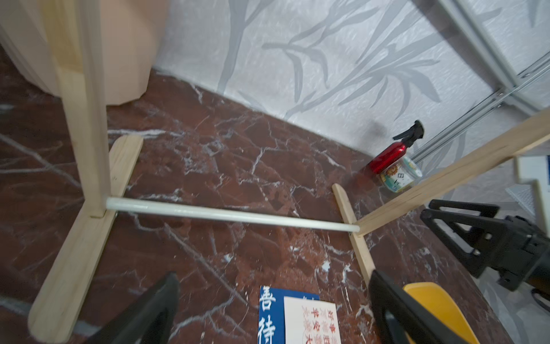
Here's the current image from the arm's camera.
Q1. What's the depth of point (278, 16) in this frame?
(A) 0.234 m
(B) 0.410 m
A1. B

Q2. Give the depth of point (250, 41) relative to the camera.
(A) 0.235 m
(B) 0.435 m
A2. B

Q3. how much further back is point (334, 303) compared to point (83, 330)
(A) 0.268 m
(B) 0.063 m
(C) 0.130 m
A3. C

Q4. What's the distance from my viewpoint to point (487, 261)?
(A) 0.045 m
(B) 0.210 m
(C) 0.097 m
(D) 0.021 m
A4. B

Q5. From this vantage point, how far off is point (468, 27)?
(A) 0.310 m
(B) 0.449 m
(C) 0.213 m
A5. B

Q6. Taking depth into account, what's the distance between point (465, 90) and point (468, 27)?
(A) 0.147 m
(B) 0.246 m
A6. B

Q7. What's the camera's distance to point (465, 90)?
(A) 1.271 m
(B) 0.620 m
A7. B

